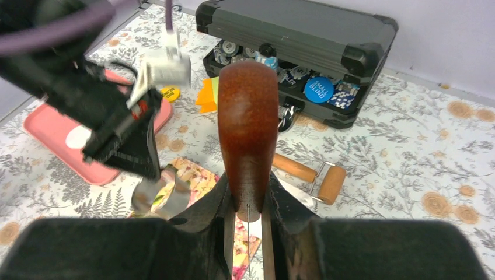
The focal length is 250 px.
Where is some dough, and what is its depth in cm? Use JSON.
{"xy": [79, 134], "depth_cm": 53.7}
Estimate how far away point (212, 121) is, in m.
0.520
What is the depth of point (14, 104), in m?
0.656
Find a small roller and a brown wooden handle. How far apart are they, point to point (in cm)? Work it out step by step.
Small roller: pixel (334, 178), depth ≈ 39.6 cm
Brown wooden handle: pixel (248, 84), depth ≈ 6.1 cm
Difference in the image plane ≈ 15.0 cm
Depth difference = 39.6 − 6.1 = 33.5 cm
Distance = √(difference in the image plane² + depth difference²) = √(15.0² + 33.5²) = 36.7 cm
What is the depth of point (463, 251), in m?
0.031
